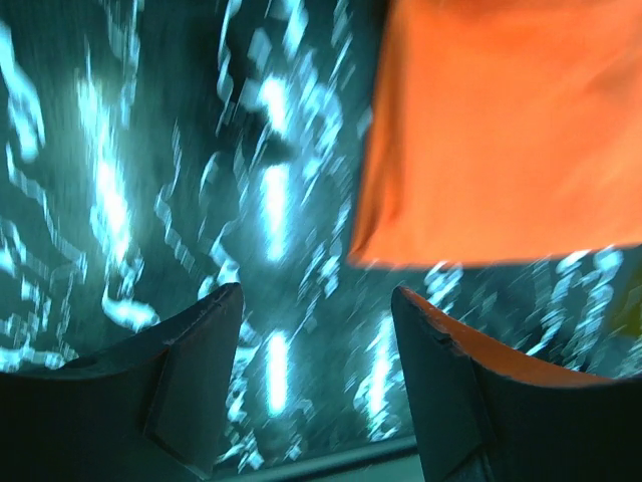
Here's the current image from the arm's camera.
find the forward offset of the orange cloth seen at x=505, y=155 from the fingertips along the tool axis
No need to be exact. about 11 centimetres
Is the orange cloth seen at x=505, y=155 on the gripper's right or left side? right
